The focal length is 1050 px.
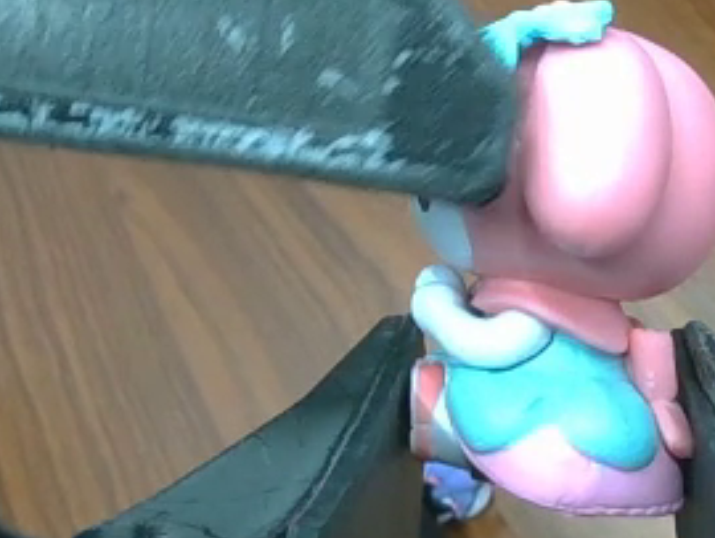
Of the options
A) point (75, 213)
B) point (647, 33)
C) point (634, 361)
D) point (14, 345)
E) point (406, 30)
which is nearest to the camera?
point (406, 30)

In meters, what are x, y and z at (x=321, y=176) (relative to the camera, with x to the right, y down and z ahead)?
(-0.003, -0.008, 0.096)

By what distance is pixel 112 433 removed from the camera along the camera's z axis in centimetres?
39.1

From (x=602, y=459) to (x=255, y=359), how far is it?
284 millimetres

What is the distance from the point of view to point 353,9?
3.70 inches

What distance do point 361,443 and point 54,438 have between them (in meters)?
0.323

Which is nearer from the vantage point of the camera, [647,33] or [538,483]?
[538,483]

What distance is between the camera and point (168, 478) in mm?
372

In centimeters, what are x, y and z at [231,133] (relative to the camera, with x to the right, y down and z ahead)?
(-1.1, -1.2, 9.5)

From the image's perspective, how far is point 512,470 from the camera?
110mm

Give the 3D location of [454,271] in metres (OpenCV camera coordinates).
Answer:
(0.011, 0.000, 0.120)

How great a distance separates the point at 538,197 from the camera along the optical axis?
100 mm

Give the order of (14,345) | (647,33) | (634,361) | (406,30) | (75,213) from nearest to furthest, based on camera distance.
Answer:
(406,30)
(634,361)
(647,33)
(14,345)
(75,213)

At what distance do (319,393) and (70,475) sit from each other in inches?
11.58

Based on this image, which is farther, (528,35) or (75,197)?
(75,197)

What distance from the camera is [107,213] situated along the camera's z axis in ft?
1.499

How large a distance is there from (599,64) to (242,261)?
32.1cm

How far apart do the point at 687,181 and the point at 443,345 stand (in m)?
0.032

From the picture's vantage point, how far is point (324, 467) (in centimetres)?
9.4

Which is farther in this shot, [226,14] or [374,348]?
[374,348]

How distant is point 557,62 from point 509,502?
0.237 m

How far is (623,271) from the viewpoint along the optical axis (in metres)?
0.107

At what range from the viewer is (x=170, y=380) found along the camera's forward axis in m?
0.395
